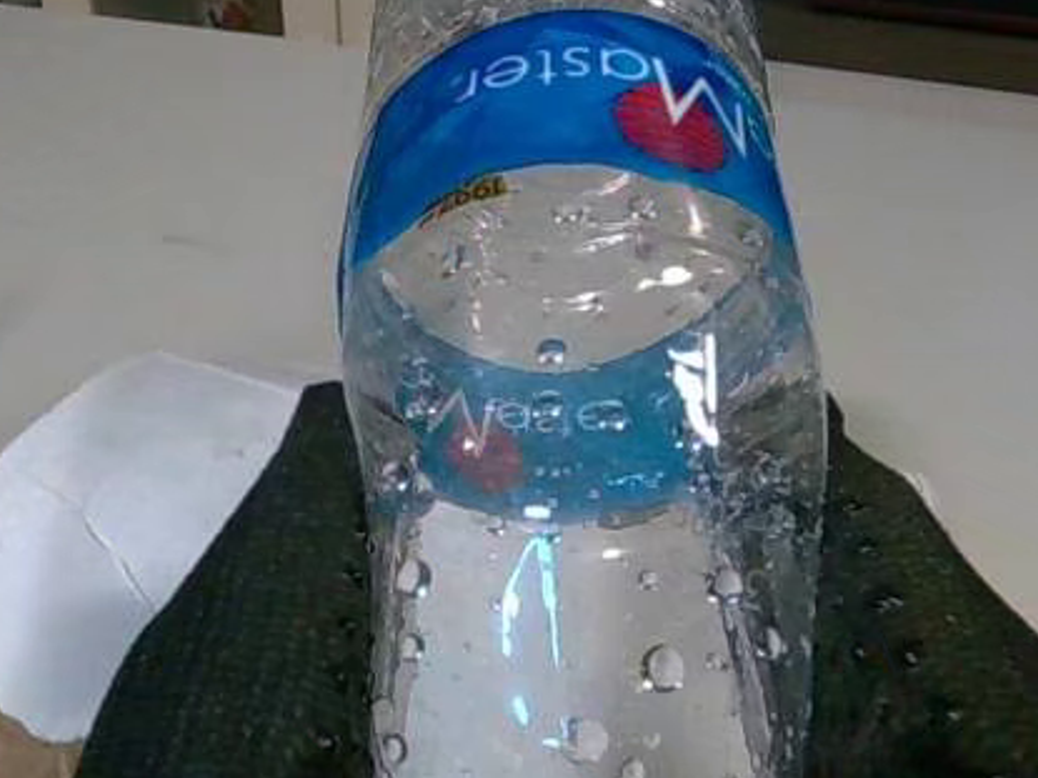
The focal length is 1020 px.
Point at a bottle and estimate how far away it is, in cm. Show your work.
Pixel: (576, 356)
Opposite edges: (344, 385), (819, 362)
Size in pixels = sqrt((819 - 344)^2 + (385 - 362)^2) = 476 px
Real size: about 3.7 cm
Distance = focal length * real size / size in pixels = 1020 * 3.7 / 476 = 7.9 cm
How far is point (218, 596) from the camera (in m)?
0.064
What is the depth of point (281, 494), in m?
0.073
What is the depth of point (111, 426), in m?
0.189
